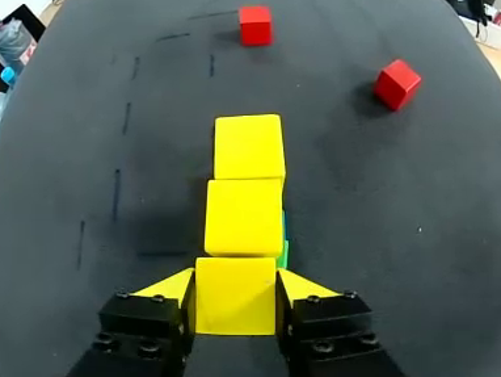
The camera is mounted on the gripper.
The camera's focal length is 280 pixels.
- The end yellow cube at pixel (x=249, y=141) width (centimeters)?
- ~3.0cm
- In this image, which is closer: the end yellow cube at pixel (x=249, y=141) or the red cube at pixel (x=398, y=83)?
- the end yellow cube
